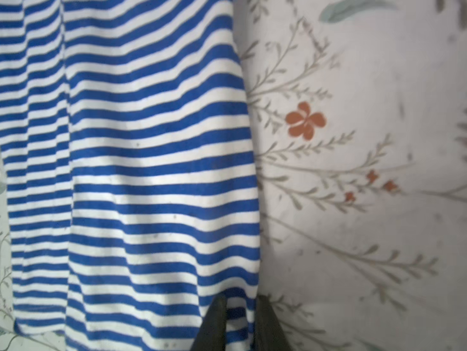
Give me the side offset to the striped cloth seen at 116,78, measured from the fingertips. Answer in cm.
Left by 6.4 cm
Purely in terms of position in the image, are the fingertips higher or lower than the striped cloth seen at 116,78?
Lower
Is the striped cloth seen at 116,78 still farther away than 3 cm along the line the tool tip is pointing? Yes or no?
Yes
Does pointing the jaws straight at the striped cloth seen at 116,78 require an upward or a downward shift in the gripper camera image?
Up
